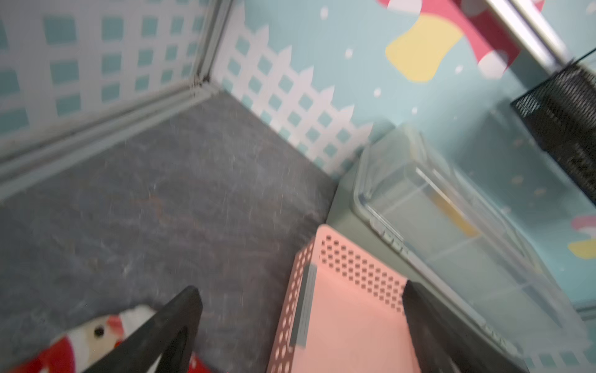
range the pink perforated basket located at x=354, y=268 to the point at x=135, y=232 ... 305 mm
nearest to cam (the pink perforated basket located at x=354, y=268|the point at x=483, y=343) ... the point at x=483, y=343
point-to-point distance the point at x=372, y=36–the point at x=483, y=343 ... 464 mm
more remote of the point at x=320, y=284 and the point at x=372, y=36 ... the point at x=372, y=36
distance camera to the point at x=106, y=44 ... 287 mm
the point at x=429, y=112 observed depth ... 448 mm
